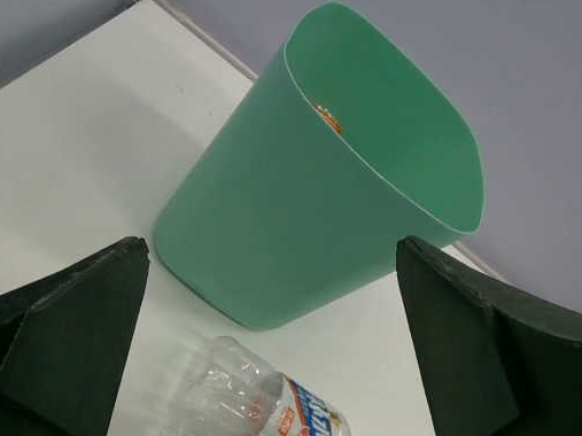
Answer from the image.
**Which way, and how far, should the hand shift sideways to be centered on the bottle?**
Left: 3.2 cm.

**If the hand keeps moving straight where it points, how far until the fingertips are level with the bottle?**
~1.2 cm.

